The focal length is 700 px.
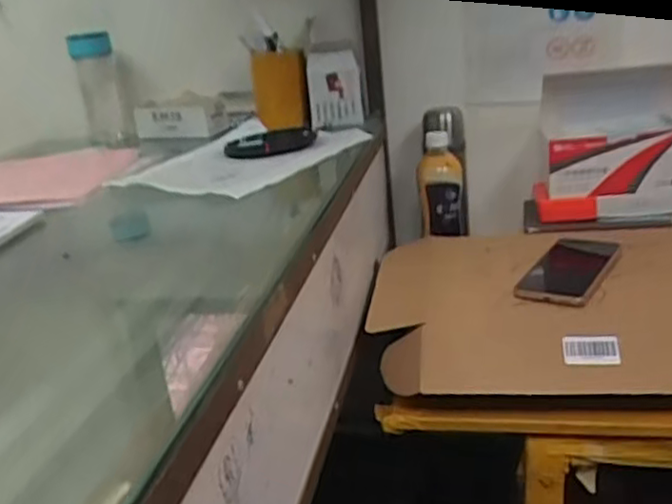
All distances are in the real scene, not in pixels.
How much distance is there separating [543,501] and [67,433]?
101.9 cm

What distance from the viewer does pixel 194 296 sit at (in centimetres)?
136.5

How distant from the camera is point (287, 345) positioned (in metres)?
0.691

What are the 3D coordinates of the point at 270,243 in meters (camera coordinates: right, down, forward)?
(-0.109, -0.014, 1.164)

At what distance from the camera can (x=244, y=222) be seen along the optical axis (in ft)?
3.577

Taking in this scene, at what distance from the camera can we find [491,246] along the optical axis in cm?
89.1

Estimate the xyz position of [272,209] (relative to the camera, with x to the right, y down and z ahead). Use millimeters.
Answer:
(-96, -64, 1058)

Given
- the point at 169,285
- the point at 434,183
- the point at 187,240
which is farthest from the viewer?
the point at 169,285

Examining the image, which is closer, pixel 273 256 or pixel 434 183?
pixel 434 183

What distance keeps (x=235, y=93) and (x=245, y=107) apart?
2.9 centimetres

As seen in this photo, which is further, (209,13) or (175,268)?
(175,268)

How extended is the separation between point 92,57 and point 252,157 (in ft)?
1.194

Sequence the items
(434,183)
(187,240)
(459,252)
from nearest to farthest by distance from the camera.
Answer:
(459,252) < (434,183) < (187,240)

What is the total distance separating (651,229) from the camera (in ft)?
2.911

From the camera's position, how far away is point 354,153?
3.098 ft

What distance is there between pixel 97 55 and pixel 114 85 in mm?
48

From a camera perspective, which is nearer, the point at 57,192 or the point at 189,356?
the point at 57,192

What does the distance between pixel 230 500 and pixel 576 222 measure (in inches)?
27.89

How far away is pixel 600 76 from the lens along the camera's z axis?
105.3 cm

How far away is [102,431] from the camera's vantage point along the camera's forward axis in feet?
4.648

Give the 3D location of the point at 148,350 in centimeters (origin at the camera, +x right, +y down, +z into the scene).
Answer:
(-36.0, 18.9, 133.3)

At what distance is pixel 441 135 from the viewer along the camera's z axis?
959 millimetres

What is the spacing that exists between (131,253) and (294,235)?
31.3 centimetres
